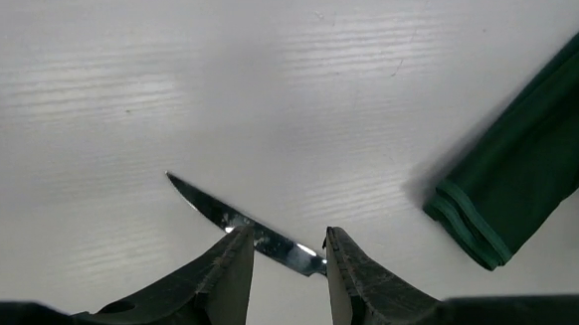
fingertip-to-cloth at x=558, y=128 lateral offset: right 7 inches
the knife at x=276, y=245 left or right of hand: left
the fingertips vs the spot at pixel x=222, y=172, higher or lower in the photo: lower
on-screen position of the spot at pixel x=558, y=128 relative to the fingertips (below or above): above
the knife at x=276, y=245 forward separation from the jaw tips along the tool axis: 2 inches
